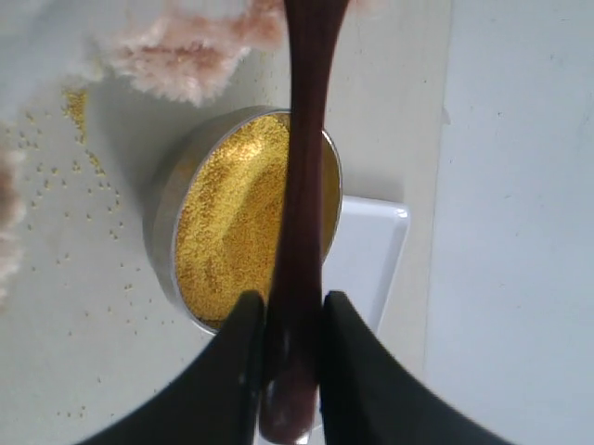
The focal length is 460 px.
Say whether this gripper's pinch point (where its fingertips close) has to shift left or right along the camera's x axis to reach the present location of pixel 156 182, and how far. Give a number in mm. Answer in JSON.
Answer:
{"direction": "left", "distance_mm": 75}

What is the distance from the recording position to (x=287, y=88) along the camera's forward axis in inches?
13.70

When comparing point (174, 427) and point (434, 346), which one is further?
point (434, 346)

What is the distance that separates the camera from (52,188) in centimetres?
23.9

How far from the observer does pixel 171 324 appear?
0.324 meters

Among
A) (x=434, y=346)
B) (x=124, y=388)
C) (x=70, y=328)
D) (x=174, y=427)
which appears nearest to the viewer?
(x=174, y=427)

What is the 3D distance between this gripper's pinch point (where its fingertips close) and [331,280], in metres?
0.356

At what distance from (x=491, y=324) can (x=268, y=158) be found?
0.476m

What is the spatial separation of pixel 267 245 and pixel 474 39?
14.09 inches

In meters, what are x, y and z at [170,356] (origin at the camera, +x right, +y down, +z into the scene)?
(-0.090, 0.111, 0.332)

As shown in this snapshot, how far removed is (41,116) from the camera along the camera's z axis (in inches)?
8.90

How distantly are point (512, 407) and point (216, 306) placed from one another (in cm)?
56.5

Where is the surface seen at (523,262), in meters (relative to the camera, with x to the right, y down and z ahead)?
(0.278, 0.073, 0.562)

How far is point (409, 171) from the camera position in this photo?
1.775ft

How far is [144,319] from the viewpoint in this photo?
30.6 centimetres

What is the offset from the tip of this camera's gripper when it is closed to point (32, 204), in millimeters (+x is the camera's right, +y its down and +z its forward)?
(-132, -31, 114)

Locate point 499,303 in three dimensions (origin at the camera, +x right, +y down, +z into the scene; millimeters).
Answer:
(269, 132, 607)

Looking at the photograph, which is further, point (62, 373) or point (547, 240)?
point (547, 240)

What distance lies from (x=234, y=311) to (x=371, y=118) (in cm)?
37.4

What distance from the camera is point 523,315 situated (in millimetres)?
587

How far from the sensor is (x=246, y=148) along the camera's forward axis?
0.267m

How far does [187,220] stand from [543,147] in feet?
1.364

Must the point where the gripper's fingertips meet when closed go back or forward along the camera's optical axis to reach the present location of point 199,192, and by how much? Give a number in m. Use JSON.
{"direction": "forward", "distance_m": 0.128}

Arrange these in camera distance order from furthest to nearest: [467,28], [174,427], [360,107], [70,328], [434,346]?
[434,346] > [467,28] > [360,107] > [70,328] > [174,427]

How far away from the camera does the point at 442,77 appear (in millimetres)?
539

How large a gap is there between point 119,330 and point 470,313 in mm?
508

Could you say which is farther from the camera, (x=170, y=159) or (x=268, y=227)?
(x=268, y=227)
